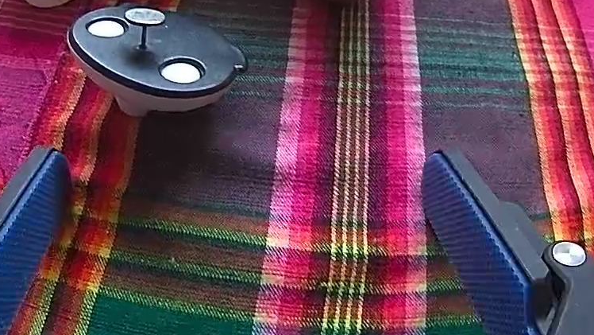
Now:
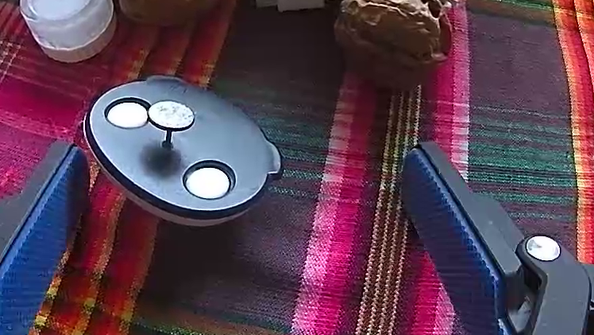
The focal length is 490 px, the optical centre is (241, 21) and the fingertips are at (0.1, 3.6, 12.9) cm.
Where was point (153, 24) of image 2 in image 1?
out of view
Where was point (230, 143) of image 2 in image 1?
[198, 45]
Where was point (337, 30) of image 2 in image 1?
out of view
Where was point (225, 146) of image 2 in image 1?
[195, 47]
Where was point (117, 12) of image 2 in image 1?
out of view
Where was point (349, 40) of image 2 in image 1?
out of view
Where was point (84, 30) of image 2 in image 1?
out of view
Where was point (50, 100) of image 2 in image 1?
[33, 39]
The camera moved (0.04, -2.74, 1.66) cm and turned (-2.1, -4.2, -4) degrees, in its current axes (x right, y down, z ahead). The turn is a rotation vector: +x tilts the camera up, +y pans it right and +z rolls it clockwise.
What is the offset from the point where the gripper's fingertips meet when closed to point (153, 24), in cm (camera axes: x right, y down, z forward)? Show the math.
Same point in image 1: out of view, so can't triangulate
Depth ≈ 14.0 cm
Right of the camera = (x - centre x) * depth / focal length = (153 - 241) * 14.0 / 490 = -2.5 cm
Down from the camera = (y - centre y) * depth / focal length = (24 - 21) * 14.0 / 490 = 0.1 cm
From the fingertips = (right, down, depth) - fingertips = (-2.5, 0.1, 14.0) - (0.1, 3.6, 12.9) = (-2.6, -3.5, 1.1) cm
If I closed now, would that point be between the fingertips? no
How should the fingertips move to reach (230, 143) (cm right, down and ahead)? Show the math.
Same point in image 1: (198, 45)
Lens distortion: small
Corrected for the turn = (198, 45) rotated by (2.1, 4.2, 4) degrees = (233, 25)
Shift in y = 25 - 143 = -118 px
Pixels from centre = 25 - 21 = 4 px
Depth = (focal length * move down - pixels from centre * move ahead) / shift = (490 * (-2.74) - 4 * 1.66) / (-118) = (-1342.6 - 6.64) / (-118) = -1349.24 / (-118) = 11.4 cm
Right of the camera = (x - centre x) * depth / focal length = (230 - 241) * 11.4 / 490 = -0.3 cm
Down from the camera = (y - centre y) * depth / focal length = (143 - 21) * 11.4 / 490 = 2.8 cm
From the fingertips = (right, down, depth) - fingertips = (-0.3, 2.8, 11.4) - (0.1, 3.6, 12.9) = (-0.4, -0.8, -1.5) cm
If I closed now, would that point be between the fingertips? maybe
